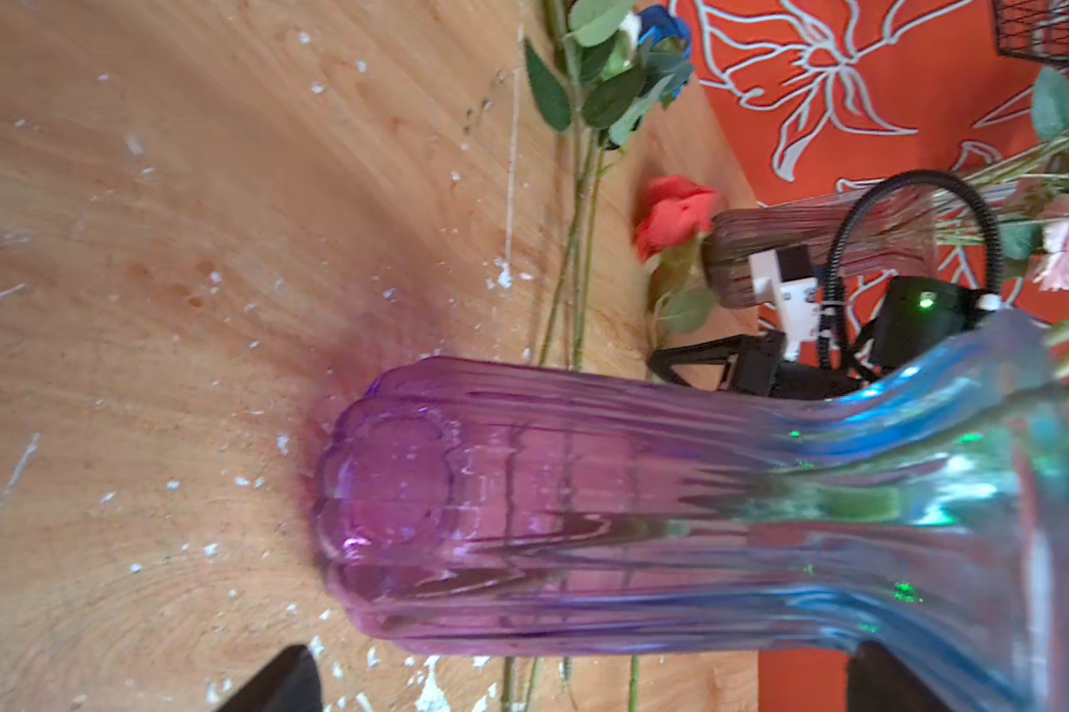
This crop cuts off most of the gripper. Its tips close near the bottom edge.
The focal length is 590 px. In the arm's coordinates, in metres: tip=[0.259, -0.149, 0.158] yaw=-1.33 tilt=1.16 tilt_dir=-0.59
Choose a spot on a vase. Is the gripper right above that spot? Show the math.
Vase: pixel (545, 512)
Going straight down, the gripper lands at: (127, 587)
Error right in the picture ≈ 0.063 m
Error up in the picture ≈ 0.018 m
Picture right, in the arm's axes = (cos(yaw), sin(yaw)) = (cos(-1.33), sin(-1.33)) = (0.238, -0.971)
Picture up, in the arm's axes = (-sin(yaw), cos(yaw)) = (0.971, 0.238)
Move = error right × picture right + error up × picture up = 0.063 × (0.238, -0.971) + 0.018 × (0.971, 0.238) = (0.032, -0.057) m
Goal = tip + move = (0.259, -0.149) + (0.032, -0.057) = (0.291, -0.206) m
Length of the move = √(0.032² + (-0.057)²) = 0.065 m
Lined up (within 0.02 m)? 0.065 ≥ 0.02, so no
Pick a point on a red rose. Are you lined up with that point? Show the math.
Red rose: pixel (679, 204)
Going straight down, the gripper lands at: (127, 587)
Error right in the picture ≈ 0.351 m
Error up in the picture ≈ 0.231 m
Picture right, in the arm's axes = (cos(yaw), sin(yaw)) = (cos(-1.33), sin(-1.33)) = (0.238, -0.971)
Picture up, in the arm's axes = (-sin(yaw), cos(yaw)) = (0.971, 0.238)
Move = error right × picture right + error up × picture up = 0.351 × (0.238, -0.971) + 0.231 × (0.971, 0.238) = (0.308, -0.286) m
Goal = tip + move = (0.259, -0.149) + (0.308, -0.286) = (0.567, -0.435) m
Length of the move = √(0.308² + (-0.286)²) = 0.420 m
Lined up (within 0.02 m)? 0.420 ≥ 0.02, so no
